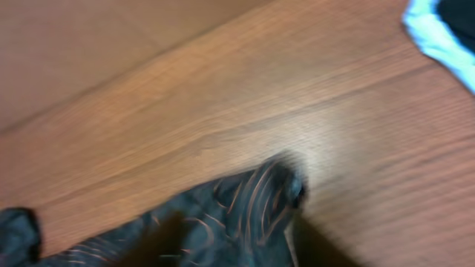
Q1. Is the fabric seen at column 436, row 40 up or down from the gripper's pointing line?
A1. up

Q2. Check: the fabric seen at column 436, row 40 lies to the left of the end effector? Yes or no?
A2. no

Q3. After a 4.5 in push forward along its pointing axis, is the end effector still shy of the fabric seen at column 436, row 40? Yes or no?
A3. yes

